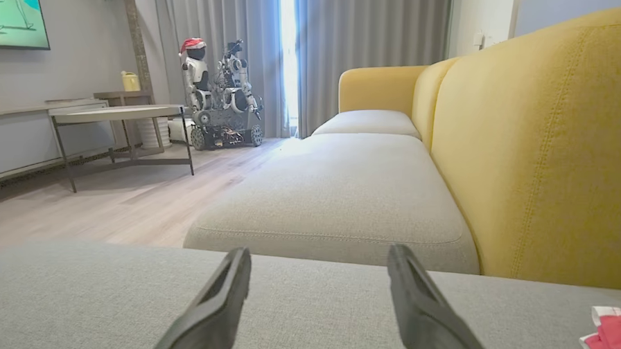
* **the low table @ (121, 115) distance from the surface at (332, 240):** 6.3 ft
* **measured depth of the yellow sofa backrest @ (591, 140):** 1.4 ft
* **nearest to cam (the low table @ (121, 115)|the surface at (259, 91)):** The low table @ (121, 115)
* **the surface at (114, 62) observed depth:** 11.0 ft
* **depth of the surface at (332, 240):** 1.9 ft
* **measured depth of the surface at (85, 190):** 7.1 ft
